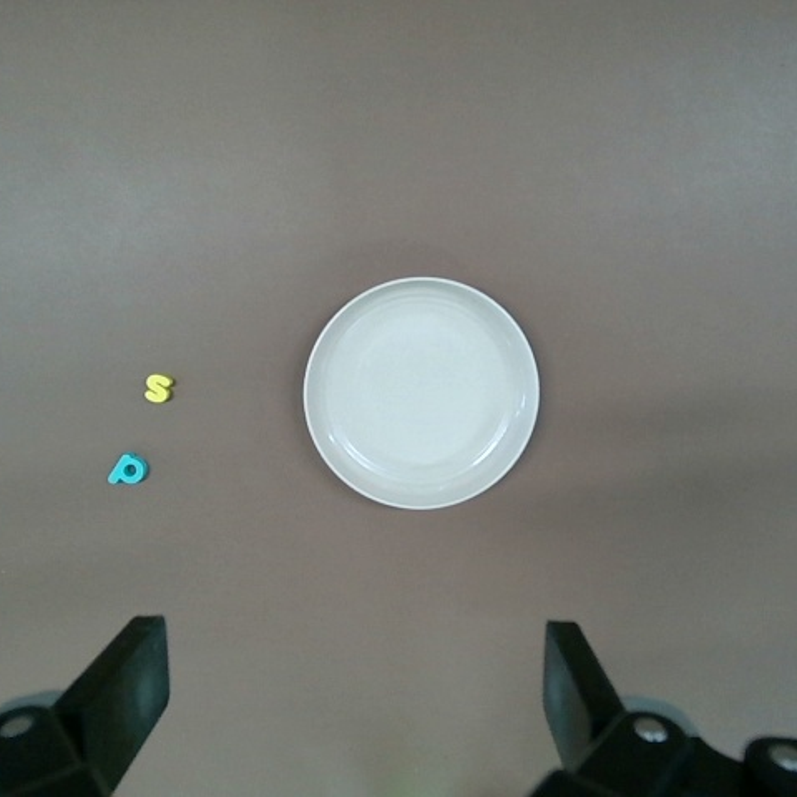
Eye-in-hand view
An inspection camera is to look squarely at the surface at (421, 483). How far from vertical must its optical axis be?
22 degrees
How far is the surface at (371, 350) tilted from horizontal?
3 degrees
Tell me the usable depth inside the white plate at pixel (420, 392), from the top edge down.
1.5 centimeters
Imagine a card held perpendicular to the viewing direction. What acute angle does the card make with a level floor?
9 degrees
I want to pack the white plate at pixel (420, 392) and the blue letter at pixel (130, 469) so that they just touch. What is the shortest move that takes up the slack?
14.9 centimeters
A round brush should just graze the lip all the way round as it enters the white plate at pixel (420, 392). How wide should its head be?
18.6 centimeters
